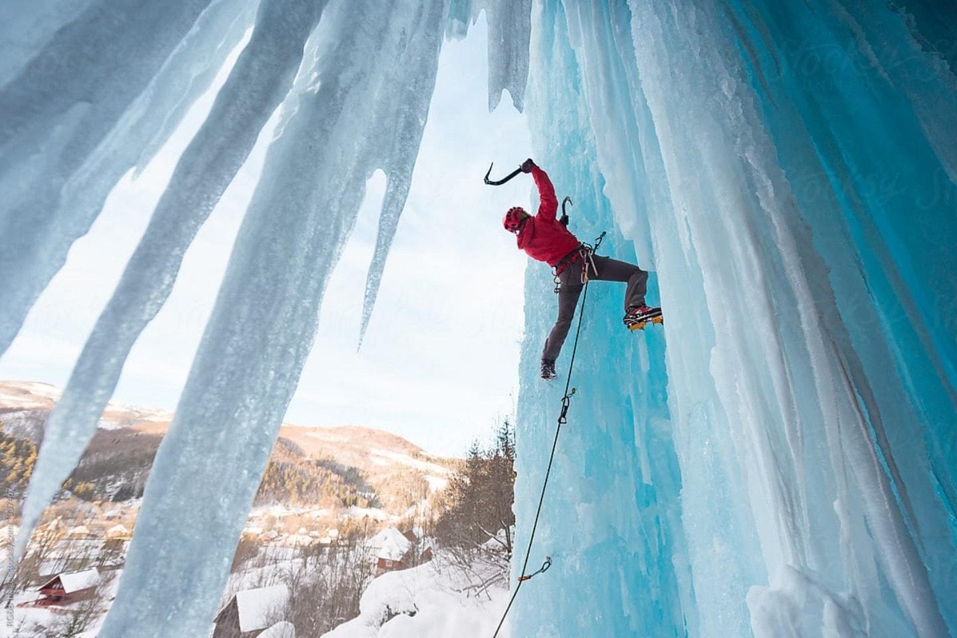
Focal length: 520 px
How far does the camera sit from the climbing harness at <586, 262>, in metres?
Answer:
roughly 4.46 m
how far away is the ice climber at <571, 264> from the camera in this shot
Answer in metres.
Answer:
roughly 4.57 m
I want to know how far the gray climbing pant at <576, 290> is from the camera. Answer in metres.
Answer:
roughly 4.58 m
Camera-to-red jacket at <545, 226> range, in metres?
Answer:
roughly 4.60 m
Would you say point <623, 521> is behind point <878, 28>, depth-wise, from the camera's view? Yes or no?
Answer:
yes
